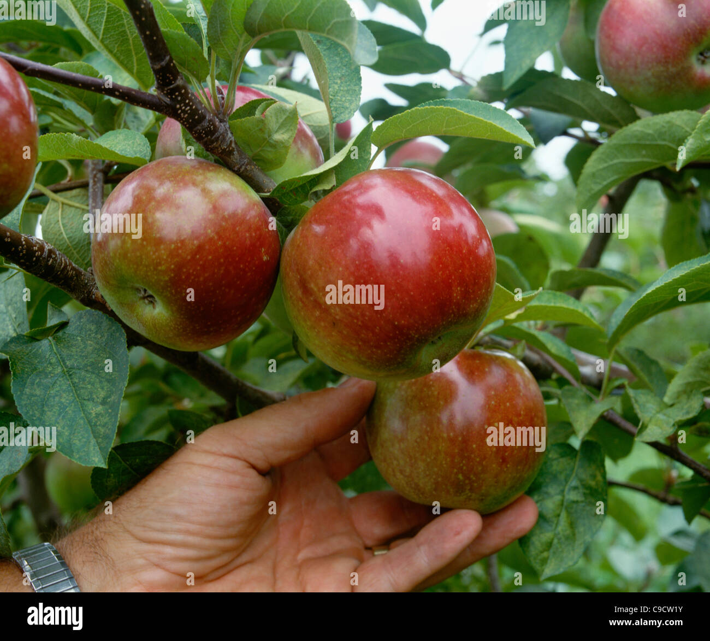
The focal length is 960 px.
Q: Measure the width of the red apple seen at (x=389, y=275) from the image.
A: 8.3 cm
Q: distance camera the leaf seen at (x=451, y=123)
A: 37.5 cm
Q: How far away does the red apple seen at (x=389, y=275) sit from the point where this was shot?
A: 36.5 cm
